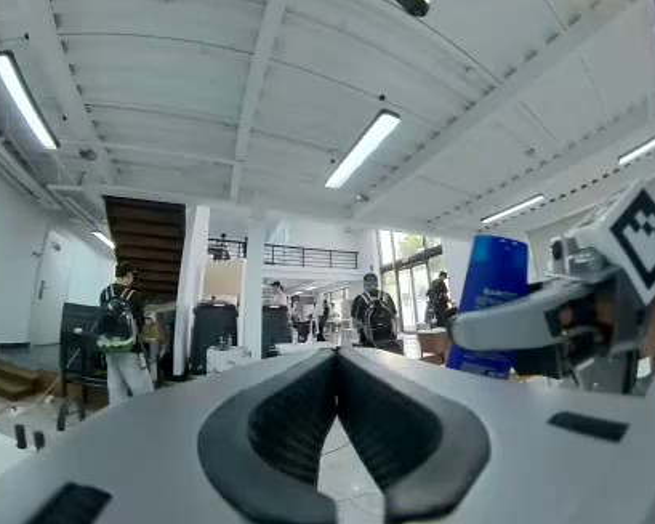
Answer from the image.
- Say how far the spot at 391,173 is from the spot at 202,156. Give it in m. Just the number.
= 2.26
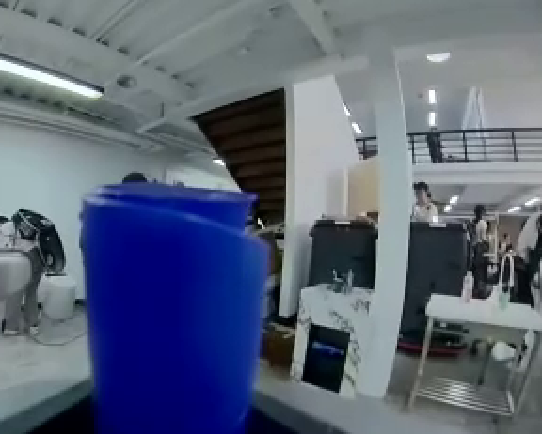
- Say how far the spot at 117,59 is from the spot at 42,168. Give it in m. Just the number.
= 1.87
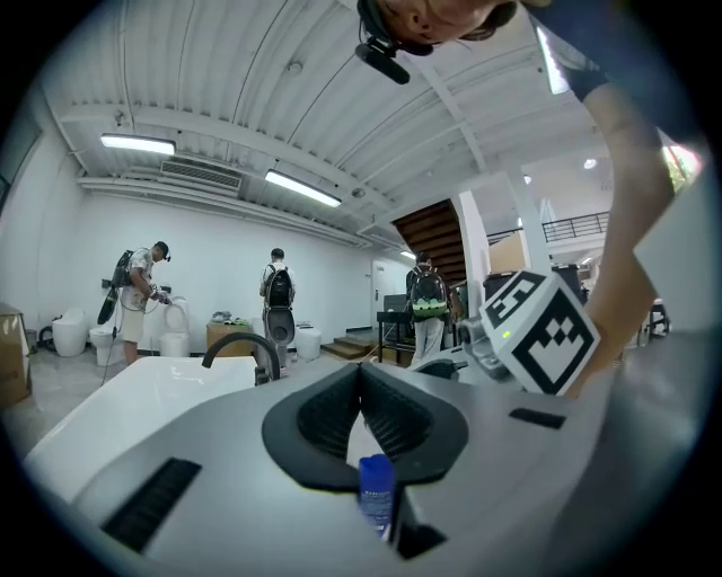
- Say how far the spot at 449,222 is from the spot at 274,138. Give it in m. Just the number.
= 3.22
